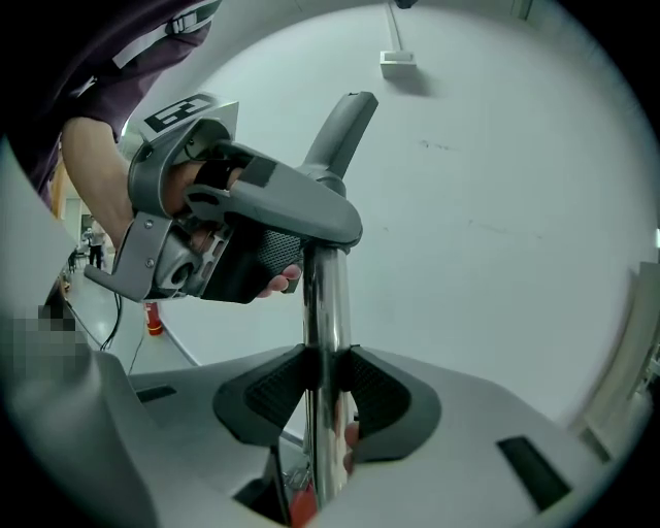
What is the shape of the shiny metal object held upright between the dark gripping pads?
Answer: A long, straight cylinder
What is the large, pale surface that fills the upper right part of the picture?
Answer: It is a plain, light-coloured wall with a few faint marks.
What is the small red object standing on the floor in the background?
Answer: Apparently a fire extinguisher
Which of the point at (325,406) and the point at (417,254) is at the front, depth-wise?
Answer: the point at (325,406)
